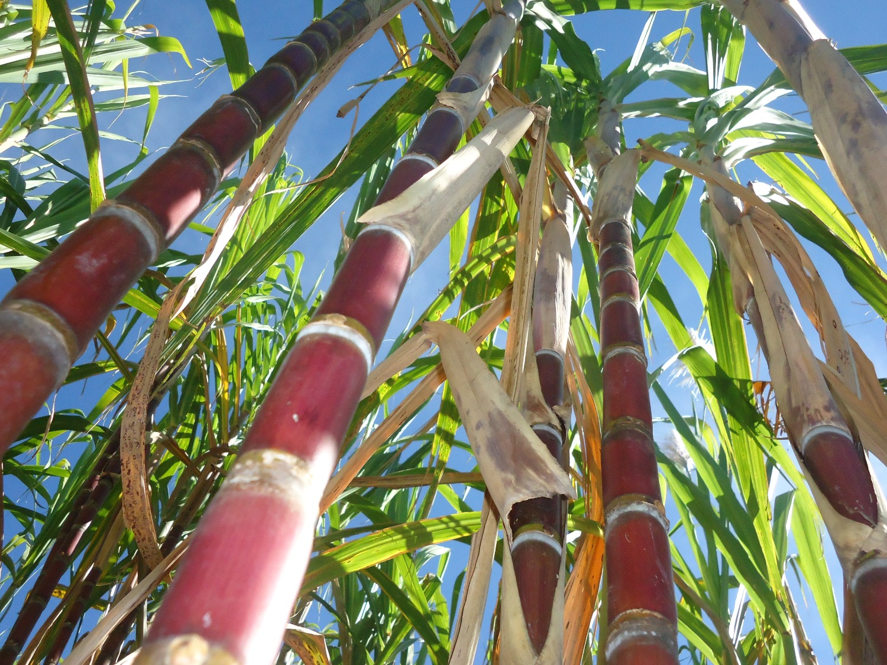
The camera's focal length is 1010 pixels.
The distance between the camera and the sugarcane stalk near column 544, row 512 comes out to 925 mm.
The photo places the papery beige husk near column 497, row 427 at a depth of 858 mm.
